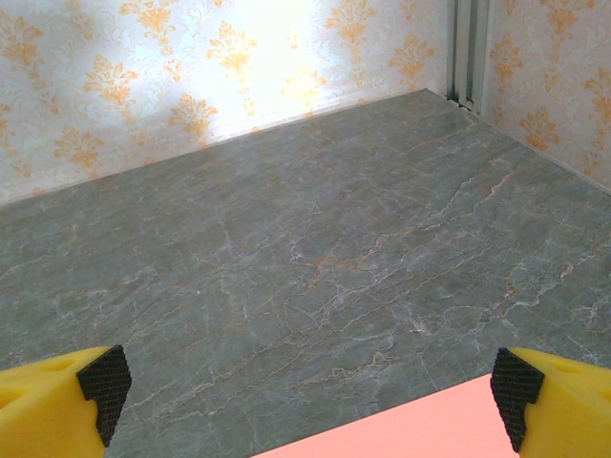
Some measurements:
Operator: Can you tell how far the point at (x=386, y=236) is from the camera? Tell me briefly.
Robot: 0.271 m from the camera.
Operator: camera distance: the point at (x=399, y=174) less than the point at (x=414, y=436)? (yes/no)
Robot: No
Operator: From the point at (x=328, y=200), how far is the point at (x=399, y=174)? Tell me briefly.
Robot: Straight line: 0.070 m.
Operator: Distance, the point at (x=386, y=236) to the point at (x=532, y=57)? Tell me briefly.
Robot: About 0.276 m, straight-line.
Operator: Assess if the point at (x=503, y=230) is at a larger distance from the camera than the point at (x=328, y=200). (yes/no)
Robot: No
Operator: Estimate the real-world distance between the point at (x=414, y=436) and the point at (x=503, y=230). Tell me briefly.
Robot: ~0.153 m
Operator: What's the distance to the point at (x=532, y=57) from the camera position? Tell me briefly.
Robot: Maybe 0.383 m.
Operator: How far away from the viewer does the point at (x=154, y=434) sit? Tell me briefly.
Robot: The depth is 0.186 m.
